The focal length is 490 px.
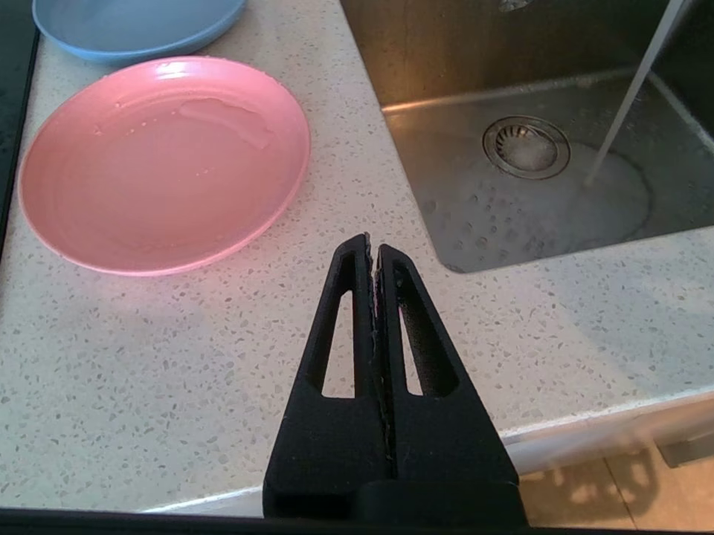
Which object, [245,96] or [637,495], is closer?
[245,96]

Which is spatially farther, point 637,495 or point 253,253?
point 637,495

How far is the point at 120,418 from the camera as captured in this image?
25.7cm

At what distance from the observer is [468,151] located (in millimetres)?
683

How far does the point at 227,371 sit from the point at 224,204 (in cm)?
12.6

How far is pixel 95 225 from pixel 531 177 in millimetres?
540

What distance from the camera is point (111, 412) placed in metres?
0.259

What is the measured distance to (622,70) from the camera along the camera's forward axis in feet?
2.512

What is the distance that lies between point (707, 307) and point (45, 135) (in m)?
0.454

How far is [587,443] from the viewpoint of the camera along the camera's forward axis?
32.4cm

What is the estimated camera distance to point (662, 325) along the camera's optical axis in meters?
0.295

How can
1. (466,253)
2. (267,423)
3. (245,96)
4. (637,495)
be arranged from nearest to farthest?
(267,423) < (245,96) < (466,253) < (637,495)

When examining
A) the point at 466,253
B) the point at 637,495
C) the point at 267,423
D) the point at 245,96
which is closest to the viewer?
the point at 267,423

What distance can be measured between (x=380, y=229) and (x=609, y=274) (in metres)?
0.146

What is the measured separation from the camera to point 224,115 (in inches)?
15.05

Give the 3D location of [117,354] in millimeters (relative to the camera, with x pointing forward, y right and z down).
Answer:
(277, -143, 52)

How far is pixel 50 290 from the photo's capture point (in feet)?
0.977

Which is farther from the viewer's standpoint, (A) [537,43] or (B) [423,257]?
(A) [537,43]

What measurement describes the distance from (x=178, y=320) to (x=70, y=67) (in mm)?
279

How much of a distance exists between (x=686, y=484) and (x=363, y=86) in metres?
1.081

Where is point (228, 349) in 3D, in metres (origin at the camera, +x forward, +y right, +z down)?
(0.281, -0.076, 0.049)

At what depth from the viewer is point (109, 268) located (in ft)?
0.943

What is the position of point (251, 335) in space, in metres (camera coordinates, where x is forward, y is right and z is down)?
(0.286, -0.064, 0.041)
